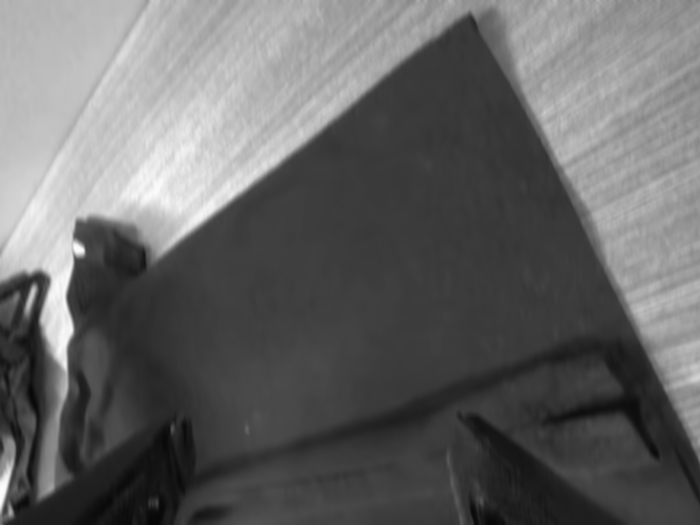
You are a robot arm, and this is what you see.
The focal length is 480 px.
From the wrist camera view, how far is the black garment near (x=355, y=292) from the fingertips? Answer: Around 240 mm to the black garment near (x=355, y=292).
